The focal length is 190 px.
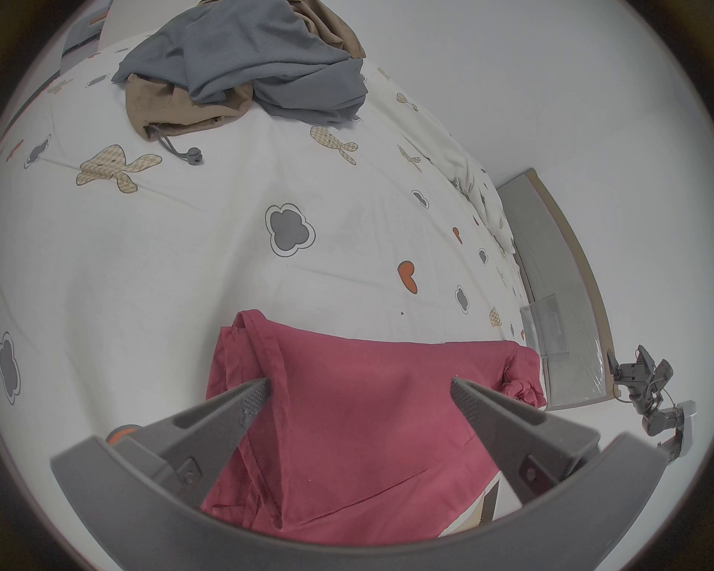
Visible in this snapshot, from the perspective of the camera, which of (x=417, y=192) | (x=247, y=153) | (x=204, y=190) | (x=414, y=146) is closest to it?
(x=204, y=190)

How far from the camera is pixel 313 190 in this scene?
0.593 ft

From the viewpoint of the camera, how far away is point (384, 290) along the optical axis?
0.635 ft

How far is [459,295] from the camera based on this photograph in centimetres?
29.4

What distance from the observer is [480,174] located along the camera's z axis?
0.869 m

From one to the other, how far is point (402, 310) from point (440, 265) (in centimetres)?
13.3

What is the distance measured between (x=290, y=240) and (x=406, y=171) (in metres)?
0.320

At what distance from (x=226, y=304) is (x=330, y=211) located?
0.426 feet

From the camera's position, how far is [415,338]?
19.7cm

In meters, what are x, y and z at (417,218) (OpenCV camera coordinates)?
(0.098, -0.109, 0.292)

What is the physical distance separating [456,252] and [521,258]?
1018mm

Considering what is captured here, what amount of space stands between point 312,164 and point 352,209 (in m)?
0.070

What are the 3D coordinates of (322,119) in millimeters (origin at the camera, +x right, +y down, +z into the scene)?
(-50, -250, 229)

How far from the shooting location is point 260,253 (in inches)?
5.08

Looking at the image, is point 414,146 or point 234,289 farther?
point 414,146

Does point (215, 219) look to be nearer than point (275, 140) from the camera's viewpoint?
Yes

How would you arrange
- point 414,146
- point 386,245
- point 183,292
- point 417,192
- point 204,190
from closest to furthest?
point 183,292, point 204,190, point 386,245, point 417,192, point 414,146

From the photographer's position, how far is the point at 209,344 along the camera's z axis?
92 mm

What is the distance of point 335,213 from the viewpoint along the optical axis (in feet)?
0.618

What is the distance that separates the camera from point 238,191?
131 millimetres

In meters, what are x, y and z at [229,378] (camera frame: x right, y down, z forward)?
(-0.064, 0.047, 0.081)

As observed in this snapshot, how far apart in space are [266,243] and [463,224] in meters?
0.492

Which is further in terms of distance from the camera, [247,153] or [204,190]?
[247,153]
